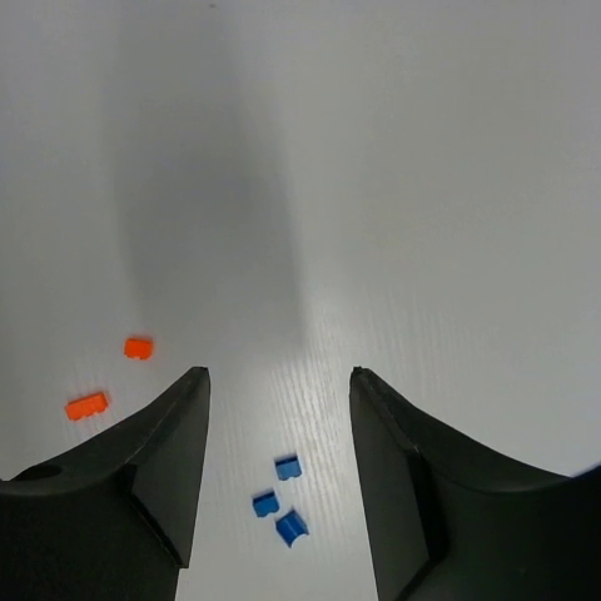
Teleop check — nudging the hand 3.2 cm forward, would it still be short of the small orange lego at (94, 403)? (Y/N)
Y
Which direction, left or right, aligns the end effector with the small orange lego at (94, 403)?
Left
